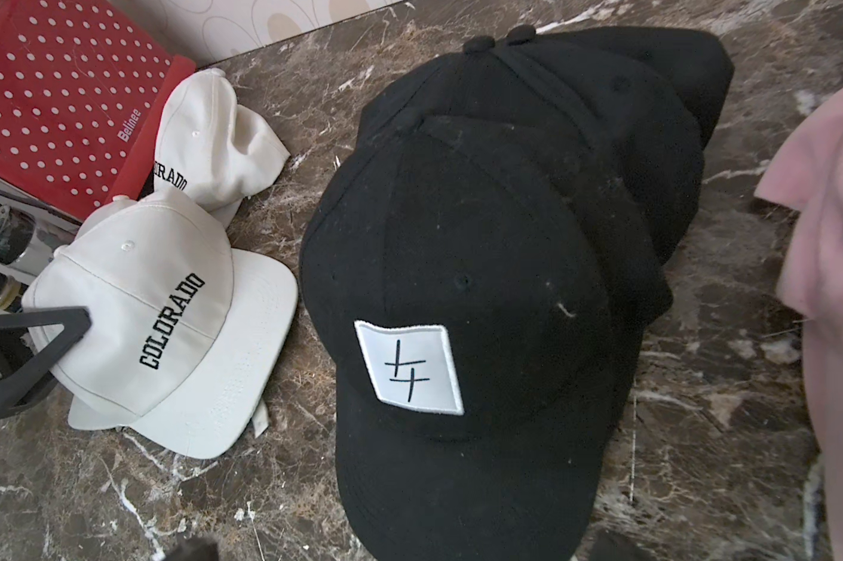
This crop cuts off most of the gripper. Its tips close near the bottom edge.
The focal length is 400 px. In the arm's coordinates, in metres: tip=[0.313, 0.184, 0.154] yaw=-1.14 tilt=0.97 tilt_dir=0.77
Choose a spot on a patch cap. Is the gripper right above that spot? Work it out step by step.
Patch cap: at (451, 344)
Where the gripper would land: (517, 540)
Offset right in the image: about -0.006 m
Offset up in the image: about 0.073 m
Image right, in the arm's axes = (cos(yaw), sin(yaw)) = (cos(-1.14), sin(-1.14)) = (0.418, -0.909)
Image up, in the arm's axes = (-sin(yaw), cos(yaw)) = (0.909, 0.418)
Move = offset right * image right + offset up * image up = -0.006 * (0.418, -0.909) + 0.073 * (0.909, 0.418) = (0.064, 0.036) m
New position = tip + move = (0.313, 0.184) + (0.064, 0.036) = (0.377, 0.220) m
Distance to move = sqrt(0.064^2 + 0.036^2) = 0.073 m
Lined up (within 0.02 m)? 0.073 >= 0.02, so no
